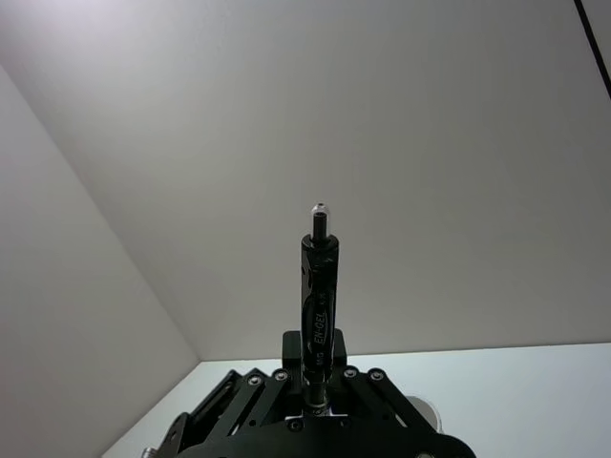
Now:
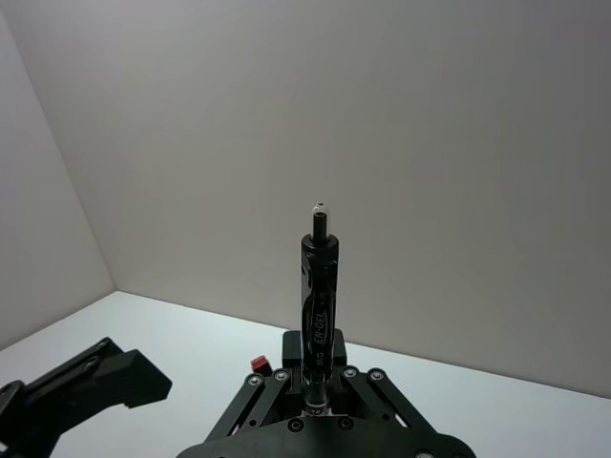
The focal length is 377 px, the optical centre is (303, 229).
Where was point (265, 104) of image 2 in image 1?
[284, 168]
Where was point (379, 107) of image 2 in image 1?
[376, 144]
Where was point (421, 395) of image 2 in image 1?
[493, 379]
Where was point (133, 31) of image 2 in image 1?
[164, 143]
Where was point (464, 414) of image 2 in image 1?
[537, 385]
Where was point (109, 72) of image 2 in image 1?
[152, 179]
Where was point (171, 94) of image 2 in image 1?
[206, 182]
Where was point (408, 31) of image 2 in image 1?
[378, 81]
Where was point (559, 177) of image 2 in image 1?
[543, 157]
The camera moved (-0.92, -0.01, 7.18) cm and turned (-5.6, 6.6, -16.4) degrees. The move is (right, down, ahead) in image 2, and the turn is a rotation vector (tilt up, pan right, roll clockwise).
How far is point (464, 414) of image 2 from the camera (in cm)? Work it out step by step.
Match in image 1: (537, 385)
Lens distortion: small
Corrected for the turn = (537, 385) rotated by (5.6, -6.6, 16.4) degrees = (431, 384)
Disparity in x = 431 - 464 = -33 px
Pixels from centre = 431 - 303 = 128 px
Depth = (focal length · move right - pixels from centre · move ahead) / disparity = (377 · (-0.92) - 128 · 7.18) / (-33) = (-346.84 - 919.04) / (-33) = -1265.88 / (-33) = 38.4 cm
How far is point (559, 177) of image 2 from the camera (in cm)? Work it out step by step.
Match in image 1: (543, 157)
Lens distortion: small
Corrected for the turn = (543, 157) rotated by (5.6, -6.6, 16.4) degrees = (504, 186)
Disparity in x = 504 - 559 = -55 px
Pixels from centre = 504 - 303 = 201 px
Depth = (focal length · move right - pixels from centre · move ahead) / disparity = (377 · (-0.92) - 201 · 7.18) / (-55) = (-346.84 - 1443.18) / (-55) = -1790.02 / (-55) = 32.5 cm
